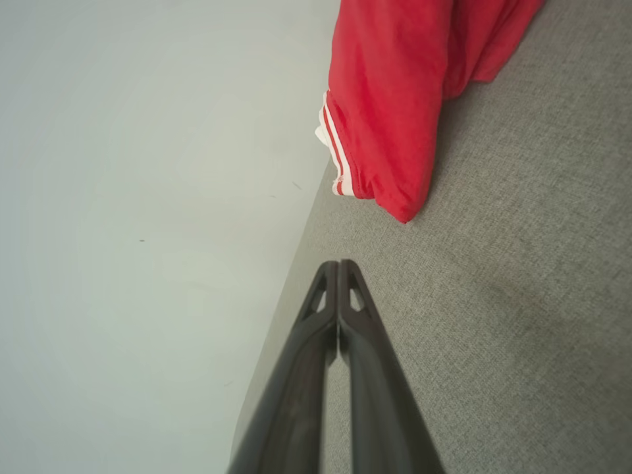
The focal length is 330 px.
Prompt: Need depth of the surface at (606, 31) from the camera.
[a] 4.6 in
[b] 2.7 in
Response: a

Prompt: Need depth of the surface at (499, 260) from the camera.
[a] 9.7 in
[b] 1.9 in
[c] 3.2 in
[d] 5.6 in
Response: d

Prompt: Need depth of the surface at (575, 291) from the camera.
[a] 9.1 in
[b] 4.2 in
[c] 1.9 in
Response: b

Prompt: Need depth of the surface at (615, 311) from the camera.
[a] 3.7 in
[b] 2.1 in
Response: a

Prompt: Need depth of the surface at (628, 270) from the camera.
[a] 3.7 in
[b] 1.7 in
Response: a

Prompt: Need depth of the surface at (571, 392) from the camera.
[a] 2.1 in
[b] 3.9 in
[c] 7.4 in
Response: b

